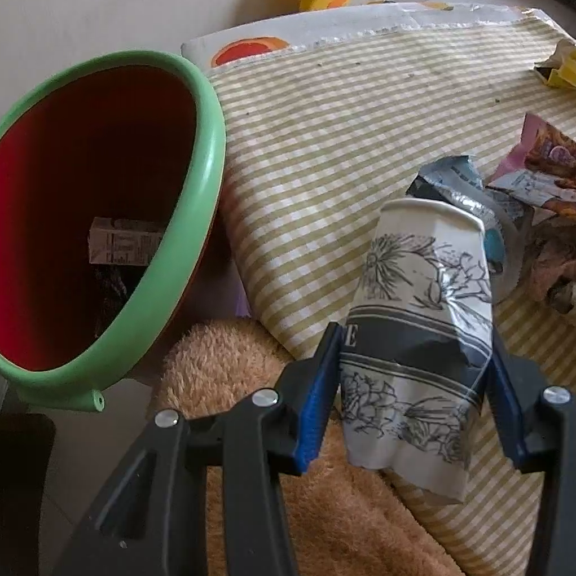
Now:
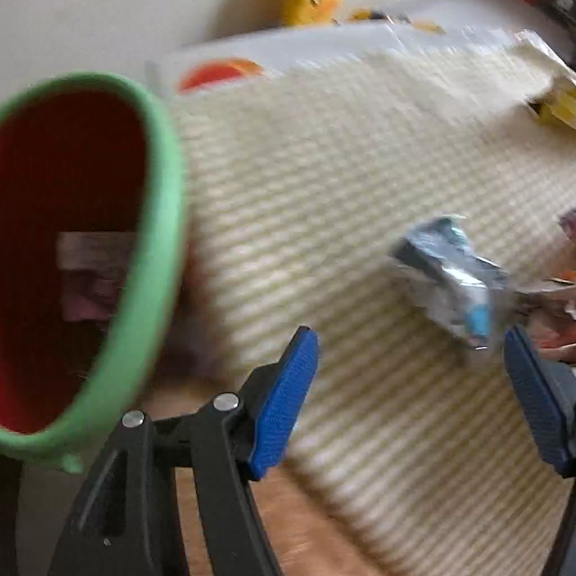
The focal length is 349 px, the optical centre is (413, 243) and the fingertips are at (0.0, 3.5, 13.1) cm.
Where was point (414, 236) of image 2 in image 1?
[430, 174]
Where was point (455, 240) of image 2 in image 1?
[468, 175]
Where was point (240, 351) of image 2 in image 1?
[277, 274]
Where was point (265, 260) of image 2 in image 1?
[300, 199]
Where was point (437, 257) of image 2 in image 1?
[451, 191]
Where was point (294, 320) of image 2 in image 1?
[328, 248]
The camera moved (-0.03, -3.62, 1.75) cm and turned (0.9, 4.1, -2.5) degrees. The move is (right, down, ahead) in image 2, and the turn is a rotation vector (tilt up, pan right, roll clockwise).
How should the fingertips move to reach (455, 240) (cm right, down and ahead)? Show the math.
Same point in image 1: (468, 175)
Lens distortion: small
Corrected for the turn = (468, 175) rotated by (-0.9, -4.1, 2.5) degrees = (445, 183)
Disparity in y = 183 - 240 = -57 px
Pixels from centre = 183 - 243 = -60 px
Depth = (focal length * move down - pixels from centre * move ahead) / disparity = (349 * (-3.62) - (-60) * 1.75) / (-57) = (-1263.38 - (-105)) / (-57) = -1158.38 / (-57) = 20.3 cm
Right of the camera = (x - centre x) * depth / focal length = (455 - 413) * 20.3 / 349 = 2.4 cm
Down from the camera = (y - centre y) * depth / focal length = (240 - 243) * 20.3 / 349 = -0.2 cm
Offset = (right, down, depth) - fingertips = (2.4, -0.2, 20.3) - (0.0, 3.5, 13.1) = (2.4, -3.7, 7.2) cm
If I closed now, would that point be between the fingertips? no
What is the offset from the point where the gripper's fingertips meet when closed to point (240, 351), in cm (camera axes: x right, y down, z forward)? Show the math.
Same point in image 1: (277, 274)
Lens distortion: too large to triangulate
Estimated depth ~ 15.0 cm
Right of the camera ~ -8.5 cm
Down from the camera ~ 5.3 cm
Offset = (right, down, depth) - fingertips = (-8.5, 5.3, 15.0) - (0.0, 3.5, 13.1) = (-8.5, 1.8, 1.9) cm
If I closed now, would that point be between the fingertips? no
